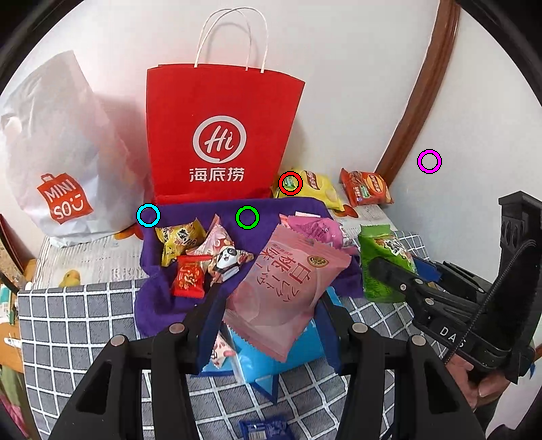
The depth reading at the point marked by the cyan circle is 0.311 m.
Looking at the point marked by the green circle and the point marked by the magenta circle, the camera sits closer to the point marked by the green circle.
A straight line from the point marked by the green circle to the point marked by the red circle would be 0.128 m long.
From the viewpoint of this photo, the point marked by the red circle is 0.448 m away.
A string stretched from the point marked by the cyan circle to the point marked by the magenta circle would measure 0.757 m.
